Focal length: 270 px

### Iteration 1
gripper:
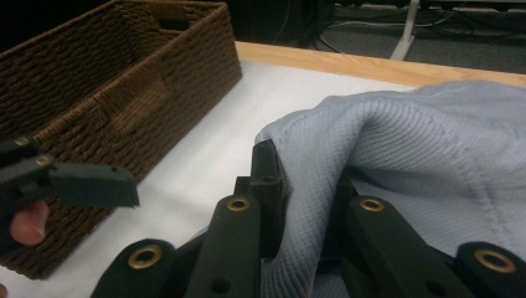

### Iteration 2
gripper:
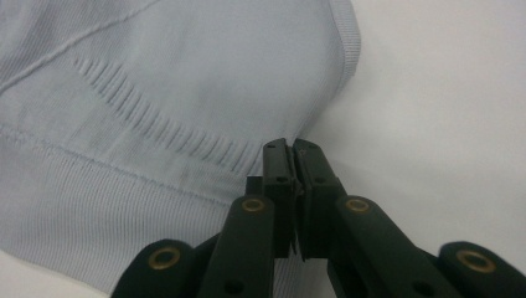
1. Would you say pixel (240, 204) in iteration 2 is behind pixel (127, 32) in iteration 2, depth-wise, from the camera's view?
No
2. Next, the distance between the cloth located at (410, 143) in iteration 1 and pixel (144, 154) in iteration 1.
30.5 cm
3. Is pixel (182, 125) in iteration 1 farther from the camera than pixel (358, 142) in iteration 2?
Yes
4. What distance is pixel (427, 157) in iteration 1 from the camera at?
9.9 cm
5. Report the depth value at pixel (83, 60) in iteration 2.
17.6 cm
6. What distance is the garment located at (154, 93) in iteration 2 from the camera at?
16.7 cm
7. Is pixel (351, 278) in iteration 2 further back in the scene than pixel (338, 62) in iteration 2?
No
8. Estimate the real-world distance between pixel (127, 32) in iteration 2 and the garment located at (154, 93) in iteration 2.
5.1 cm
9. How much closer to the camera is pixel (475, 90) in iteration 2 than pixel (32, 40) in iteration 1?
25.4 cm
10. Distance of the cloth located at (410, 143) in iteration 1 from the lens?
9.8 cm
